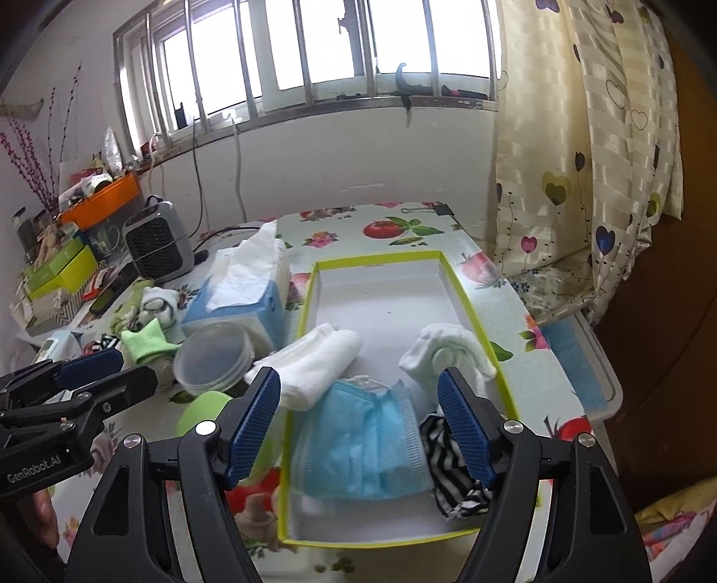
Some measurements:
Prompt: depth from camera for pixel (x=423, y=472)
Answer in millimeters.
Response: 143

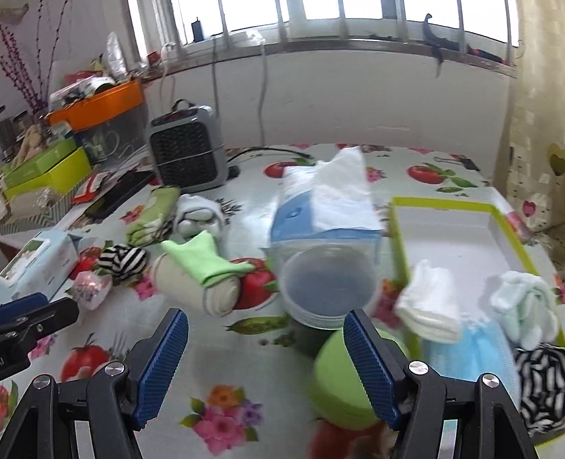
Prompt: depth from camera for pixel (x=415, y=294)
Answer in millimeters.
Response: 158

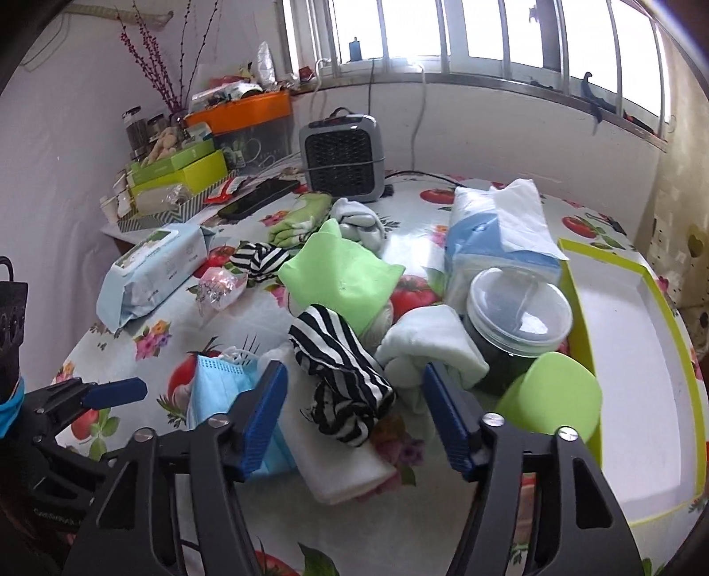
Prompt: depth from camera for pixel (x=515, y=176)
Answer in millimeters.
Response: 492

